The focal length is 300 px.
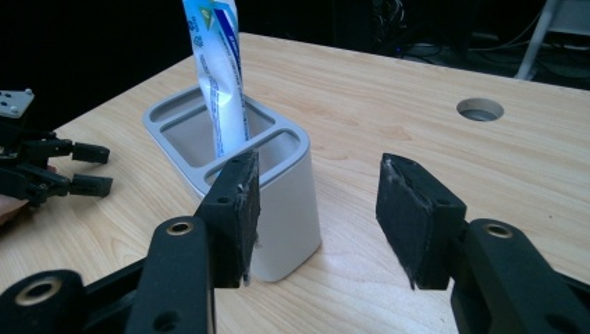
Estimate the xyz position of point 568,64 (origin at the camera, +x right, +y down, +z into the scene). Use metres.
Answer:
(1.384, -0.516, 1.520)

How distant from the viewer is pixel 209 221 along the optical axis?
2.91 inches

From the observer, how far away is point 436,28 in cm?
170.2

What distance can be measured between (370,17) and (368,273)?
1560 millimetres

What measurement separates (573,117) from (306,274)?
33.3 centimetres

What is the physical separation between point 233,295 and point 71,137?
40.2 cm

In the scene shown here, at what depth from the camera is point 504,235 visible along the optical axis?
67 millimetres

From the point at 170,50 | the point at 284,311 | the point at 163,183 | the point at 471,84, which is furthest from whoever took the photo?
the point at 170,50

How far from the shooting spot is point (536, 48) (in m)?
1.326

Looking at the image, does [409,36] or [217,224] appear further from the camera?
[409,36]

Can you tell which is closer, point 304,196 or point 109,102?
point 304,196

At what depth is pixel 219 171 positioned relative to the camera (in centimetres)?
19.0

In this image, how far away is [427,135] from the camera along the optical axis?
341mm

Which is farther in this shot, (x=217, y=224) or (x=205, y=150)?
(x=205, y=150)

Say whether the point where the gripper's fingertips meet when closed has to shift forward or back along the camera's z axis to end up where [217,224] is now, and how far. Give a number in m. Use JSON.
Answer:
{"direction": "back", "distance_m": 0.038}

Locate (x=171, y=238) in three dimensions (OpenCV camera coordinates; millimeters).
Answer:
(-26, 16, 65)

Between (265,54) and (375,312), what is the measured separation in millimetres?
487

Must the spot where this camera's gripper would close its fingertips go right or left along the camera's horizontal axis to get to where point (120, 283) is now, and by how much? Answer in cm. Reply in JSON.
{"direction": "left", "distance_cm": 4.7}

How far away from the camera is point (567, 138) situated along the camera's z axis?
30.5cm

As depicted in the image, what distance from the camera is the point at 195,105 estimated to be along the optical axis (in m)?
0.272

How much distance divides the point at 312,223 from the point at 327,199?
7.2 cm

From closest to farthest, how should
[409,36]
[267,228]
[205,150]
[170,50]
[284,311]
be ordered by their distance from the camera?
[267,228] → [284,311] → [205,150] → [170,50] → [409,36]

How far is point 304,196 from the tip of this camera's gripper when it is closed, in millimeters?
94

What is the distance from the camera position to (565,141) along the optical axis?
0.303 meters

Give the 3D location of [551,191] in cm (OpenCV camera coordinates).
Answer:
(22.7, 2.2, 26.5)

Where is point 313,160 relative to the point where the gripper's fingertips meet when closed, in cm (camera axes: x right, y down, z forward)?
(1.3, -1.3, 23.1)

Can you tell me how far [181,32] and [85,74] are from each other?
0.258 metres
